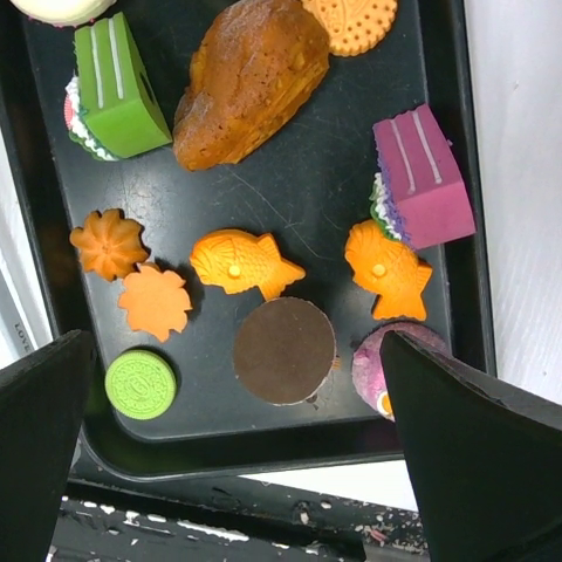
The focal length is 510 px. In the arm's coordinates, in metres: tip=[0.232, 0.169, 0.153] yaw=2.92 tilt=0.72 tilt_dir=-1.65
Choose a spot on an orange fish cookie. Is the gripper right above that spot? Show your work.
Orange fish cookie: pixel (245, 262)
Where the gripper would land: (268, 271)
Gap right in the picture ≈ -0.013 m
Gap up in the picture ≈ 0.005 m
Picture right, in the arm's axes = (cos(yaw), sin(yaw)) = (cos(2.92), sin(2.92)) = (-0.976, 0.220)
Picture up, in the arm's axes = (-sin(yaw), cos(yaw)) = (-0.220, -0.976)
Move = gap right × picture right + gap up × picture up = -0.013 × (-0.976, 0.220) + 0.005 × (-0.220, -0.976) = (0.012, -0.008) m
New position = tip + move = (0.232, 0.169) + (0.012, -0.008) = (0.244, 0.161) m
Distance to move = √(0.012² + (-0.008)²) = 0.014 m
Lined up (within 0.02 m)? 0.014 < 0.02, so yes
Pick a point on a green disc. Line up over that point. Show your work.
Green disc: pixel (139, 384)
Where the gripper would land: (268, 271)
Gap right in the picture ≈ -0.079 m
Gap up in the picture ≈ -0.071 m
Picture right, in the arm's axes = (cos(yaw), sin(yaw)) = (cos(2.92), sin(2.92)) = (-0.976, 0.220)
Picture up, in the arm's axes = (-sin(yaw), cos(yaw)) = (-0.220, -0.976)
Move = gap right × picture right + gap up × picture up = -0.079 × (-0.976, 0.220) + (-0.071) × (-0.220, -0.976) = (0.093, 0.052) m
New position = tip + move = (0.232, 0.169) + (0.093, 0.052) = (0.325, 0.221) m
Distance to move = √(0.093² + 0.052²) = 0.107 m
Lined up before the move (within 0.02 m)? 0.107 ≥ 0.02, so no
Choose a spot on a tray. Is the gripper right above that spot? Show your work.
Tray: pixel (310, 187)
Where the gripper would land: (268, 271)
Gap right in the picture ≈ 0.021 m
Gap up in the picture ≈ 0.046 m
Picture right, in the arm's axes = (cos(yaw), sin(yaw)) = (cos(2.92), sin(2.92)) = (-0.976, 0.220)
Picture up, in the arm's axes = (-sin(yaw), cos(yaw)) = (-0.220, -0.976)
Move = gap right × picture right + gap up × picture up = 0.021 × (-0.976, 0.220) + 0.046 × (-0.220, -0.976) = (-0.031, -0.040) m
New position = tip + move = (0.232, 0.169) + (-0.031, -0.040) = (0.201, 0.129) m
Distance to move = √((-0.031)² + (-0.040)²) = 0.051 m
Lined up (within 0.02 m)? 0.051 ≥ 0.02, so no
